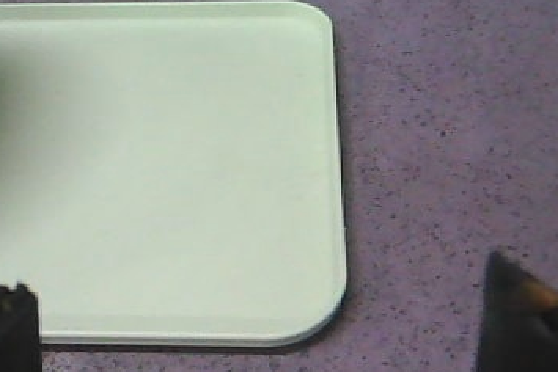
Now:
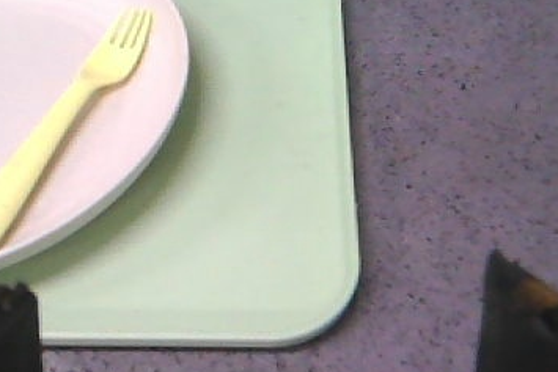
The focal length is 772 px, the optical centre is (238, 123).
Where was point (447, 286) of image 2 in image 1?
[425, 300]
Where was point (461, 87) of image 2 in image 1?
[441, 134]
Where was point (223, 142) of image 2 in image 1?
[226, 176]
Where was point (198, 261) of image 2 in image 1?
[201, 276]
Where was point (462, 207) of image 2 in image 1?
[440, 234]
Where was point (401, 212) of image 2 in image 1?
[385, 237]
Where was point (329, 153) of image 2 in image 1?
[321, 186]
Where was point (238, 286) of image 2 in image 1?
[236, 297]
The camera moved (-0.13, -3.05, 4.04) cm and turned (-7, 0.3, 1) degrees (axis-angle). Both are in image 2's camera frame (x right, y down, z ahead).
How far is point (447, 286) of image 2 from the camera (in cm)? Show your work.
In image 1: (425, 300)
Lens distortion: small
Without the rotation = (425, 300) rotated by (7, -0.3, -1) degrees = (419, 200)
Disparity in y = 200 - 286 = -86 px
Pixels from centre = 200 - 123 = 77 px
Depth = (focal length * move down - pixels from centre * move ahead) / disparity = (772 * (-3.05) - 77 * 4.04) / (-86) = (-2354.6 - 311.08) / (-86) = -2665.68 / (-86) = 31.0 cm
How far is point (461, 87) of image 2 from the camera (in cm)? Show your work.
In image 1: (441, 134)
Lens distortion: small
Without the rotation = (441, 134) rotated by (7, -0.3, -1) degrees = (437, 36)
Disparity in y = 36 - 87 = -51 px
Pixels from centre = 36 - 123 = -87 px
Depth = (focal length * move down - pixels from centre * move ahead) / disparity = (772 * (-3.05) - (-87) * 4.04) / (-51) = (-2354.6 - (-351.48)) / (-51) = -2003.12 / (-51) = 39.3 cm
